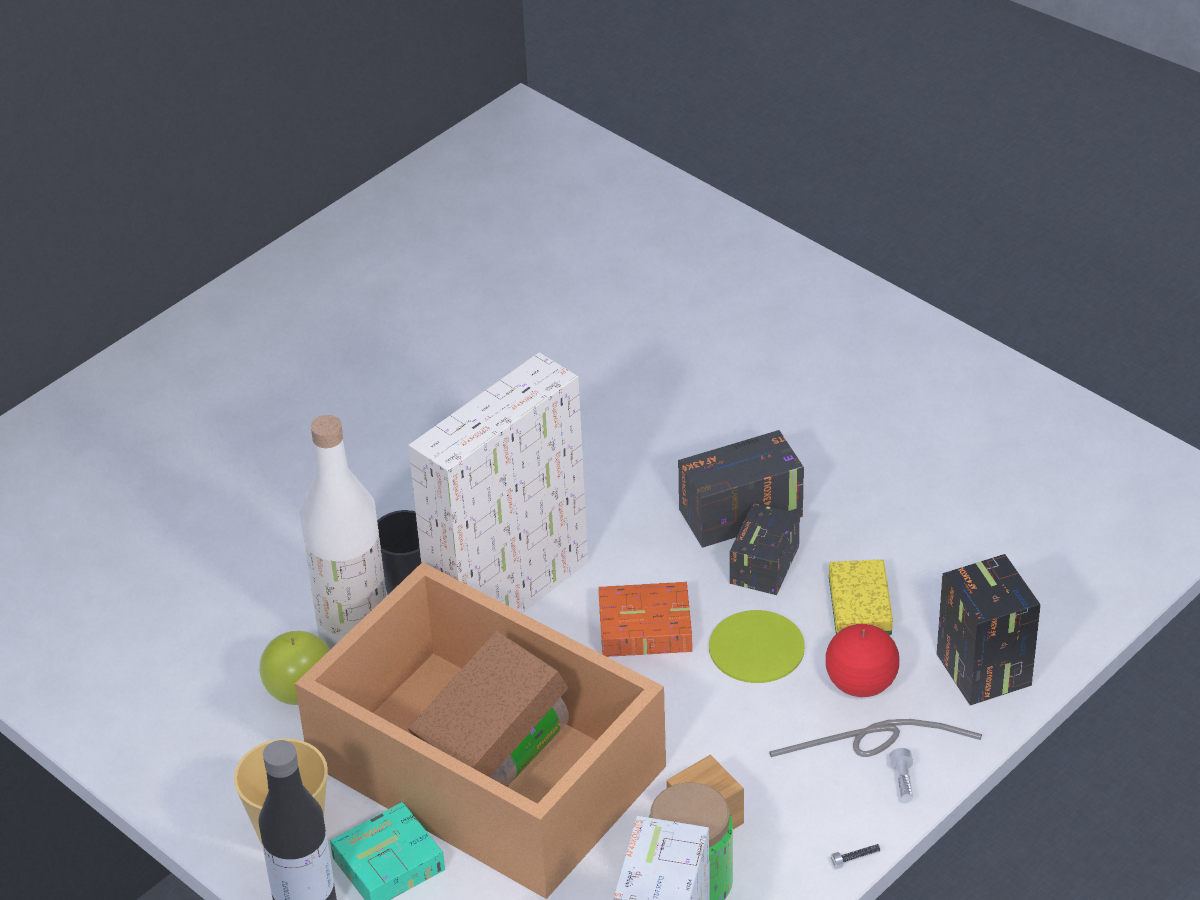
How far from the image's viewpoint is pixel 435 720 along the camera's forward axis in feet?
8.864

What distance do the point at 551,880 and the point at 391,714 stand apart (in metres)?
0.283

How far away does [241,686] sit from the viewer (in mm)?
2873

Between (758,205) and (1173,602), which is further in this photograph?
(758,205)

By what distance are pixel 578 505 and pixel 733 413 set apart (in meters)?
0.308

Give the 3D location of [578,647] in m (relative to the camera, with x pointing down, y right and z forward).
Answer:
(0.194, -0.021, 2.734)

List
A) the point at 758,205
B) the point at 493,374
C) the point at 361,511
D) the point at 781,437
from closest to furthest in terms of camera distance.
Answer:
the point at 361,511 → the point at 781,437 → the point at 493,374 → the point at 758,205

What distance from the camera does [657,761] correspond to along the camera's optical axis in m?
2.752

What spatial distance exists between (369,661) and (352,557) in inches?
4.16

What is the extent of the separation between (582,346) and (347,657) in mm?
635

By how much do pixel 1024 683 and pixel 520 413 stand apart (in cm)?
58.4

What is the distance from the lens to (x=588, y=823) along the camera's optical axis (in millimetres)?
2672

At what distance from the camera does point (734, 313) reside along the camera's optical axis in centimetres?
327.6

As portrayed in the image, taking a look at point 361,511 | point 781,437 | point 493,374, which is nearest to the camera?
point 361,511

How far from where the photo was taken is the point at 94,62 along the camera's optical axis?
3040mm

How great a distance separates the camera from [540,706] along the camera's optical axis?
2697 mm

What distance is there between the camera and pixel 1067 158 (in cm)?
497.6

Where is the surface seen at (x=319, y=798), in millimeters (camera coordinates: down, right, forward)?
(334, -269, 2664)

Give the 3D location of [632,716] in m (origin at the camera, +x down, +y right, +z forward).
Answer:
(0.256, 0.031, 2.666)

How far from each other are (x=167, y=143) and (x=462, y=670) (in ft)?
2.671

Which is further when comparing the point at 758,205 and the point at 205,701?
the point at 758,205

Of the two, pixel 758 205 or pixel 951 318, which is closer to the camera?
pixel 951 318

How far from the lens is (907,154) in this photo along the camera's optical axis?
500.0cm
